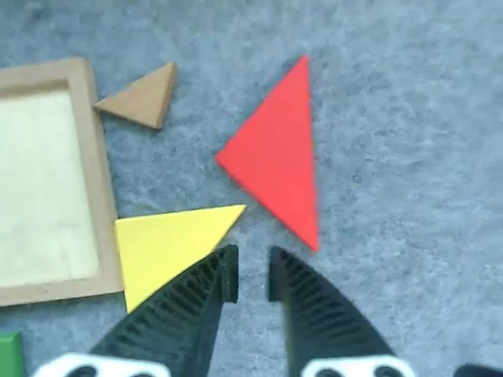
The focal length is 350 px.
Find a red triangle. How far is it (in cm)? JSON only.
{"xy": [268, 156], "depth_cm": 17.0}
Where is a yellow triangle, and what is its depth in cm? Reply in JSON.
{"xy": [159, 245], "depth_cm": 17.7}
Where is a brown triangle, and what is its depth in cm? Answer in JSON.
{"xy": [142, 102], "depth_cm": 17.3}
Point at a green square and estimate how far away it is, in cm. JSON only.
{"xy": [11, 345], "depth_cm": 18.6}
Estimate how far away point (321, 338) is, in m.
0.084
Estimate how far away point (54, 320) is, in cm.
19.4
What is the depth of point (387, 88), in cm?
17.1
